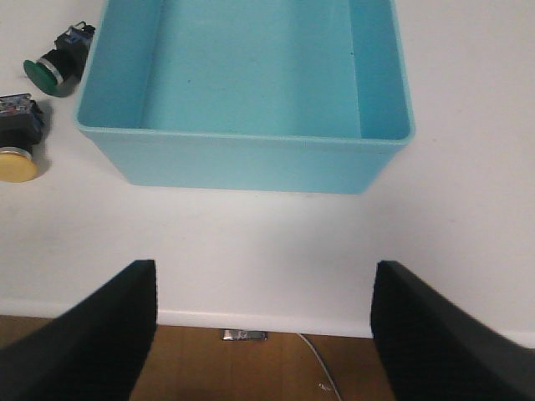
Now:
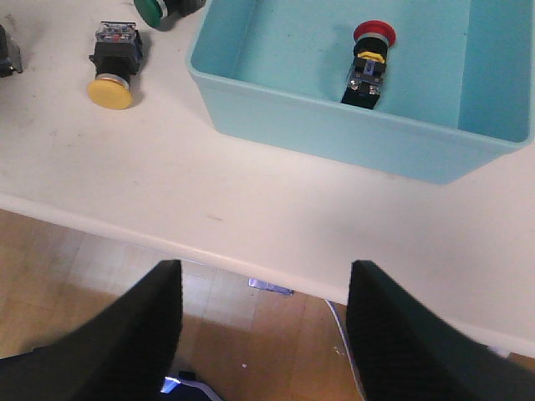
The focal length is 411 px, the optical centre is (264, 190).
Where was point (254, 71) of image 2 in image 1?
[160, 119]
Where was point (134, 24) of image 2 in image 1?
[28, 95]
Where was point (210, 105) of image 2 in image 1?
[112, 158]
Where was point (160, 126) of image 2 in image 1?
[70, 190]
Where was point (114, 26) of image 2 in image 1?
[8, 100]
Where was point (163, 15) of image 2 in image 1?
[58, 82]
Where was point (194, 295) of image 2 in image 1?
[165, 364]
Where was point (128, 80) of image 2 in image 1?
[30, 150]
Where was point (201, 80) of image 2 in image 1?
[94, 135]
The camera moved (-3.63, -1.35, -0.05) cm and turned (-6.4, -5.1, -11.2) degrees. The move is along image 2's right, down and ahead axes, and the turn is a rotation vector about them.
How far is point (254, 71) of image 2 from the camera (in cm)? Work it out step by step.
In image 1: (160, 119)
Lens distortion: small
With the camera's turn undone = (160, 119) rotated by (6.4, 5.1, 11.2) degrees = (216, 57)
Disparity in x = 216 − 254 = -38 px
Pixels from centre = 216 − 264 = -48 px
Depth = (focal length × move right − pixels from centre × move ahead) / disparity = (411 × (-3.63) − (-48) × (-0.05)) / (-38) = (-1491.93 − 2.4) / (-38) = -1494.33 / (-38) = 39.3 cm
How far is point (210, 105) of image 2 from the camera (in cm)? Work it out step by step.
In image 1: (112, 158)
Lens distortion: small
With the camera's turn undone = (112, 158) rotated by (6.4, 5.1, 11.2) degrees = (163, 88)
Disparity in x = 163 − 210 = -47 px
Pixels from centre = 163 − 264 = -101 px
Depth = (focal length × move right − pixels from centre × move ahead) / disparity = (411 × (-3.63) − (-101) × (-0.05)) / (-47) = (-1491.93 − 5.05) / (-47) = -1496.98 / (-47) = 31.9 cm
